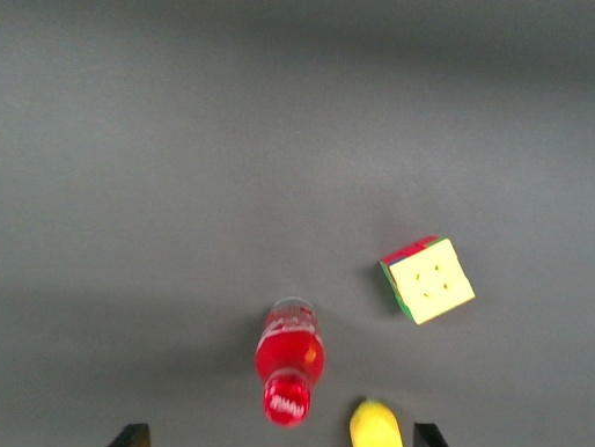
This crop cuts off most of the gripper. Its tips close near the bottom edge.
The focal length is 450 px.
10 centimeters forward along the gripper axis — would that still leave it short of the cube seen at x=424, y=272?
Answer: Yes.
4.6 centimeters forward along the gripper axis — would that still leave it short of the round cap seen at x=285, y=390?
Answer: Yes.
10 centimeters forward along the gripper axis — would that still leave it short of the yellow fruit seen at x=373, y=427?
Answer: Yes.
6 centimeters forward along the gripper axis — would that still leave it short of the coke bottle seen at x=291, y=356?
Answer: Yes.
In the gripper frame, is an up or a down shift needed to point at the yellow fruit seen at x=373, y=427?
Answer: Down.
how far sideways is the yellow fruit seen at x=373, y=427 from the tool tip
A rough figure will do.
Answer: 7 centimeters to the right.
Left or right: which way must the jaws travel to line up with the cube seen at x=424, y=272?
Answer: Right.
